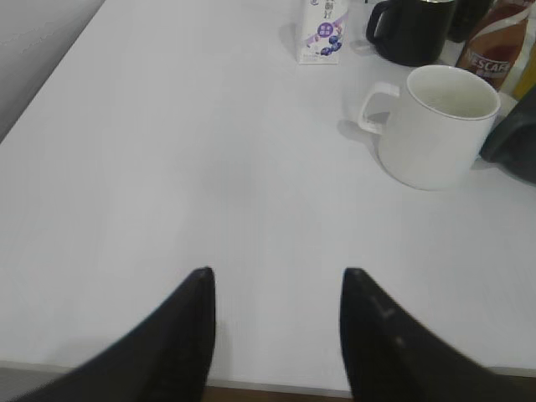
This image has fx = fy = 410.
Q: From the wrist camera, does the large white cup show up left or right of the gripper? Reply in plain English.
A: Right, I think.
Q: How far is the large white cup from where the picture was taken? Reply in plain English.
A: 35.5cm, roughly.
